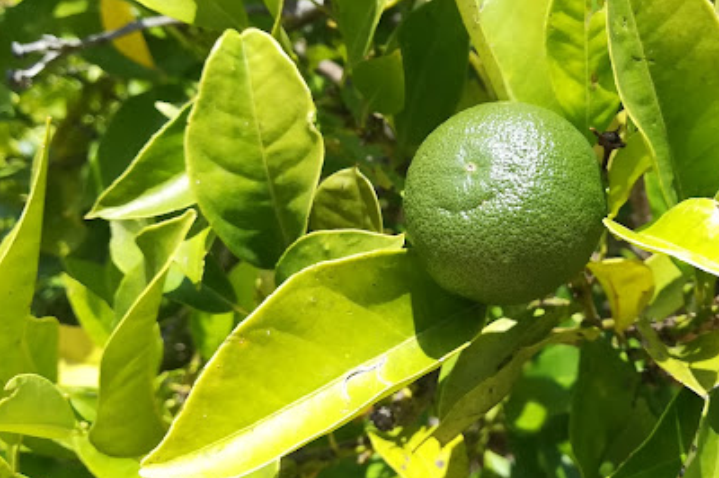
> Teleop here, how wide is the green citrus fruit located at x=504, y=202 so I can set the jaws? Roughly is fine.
Around 47 millimeters, I'd say.
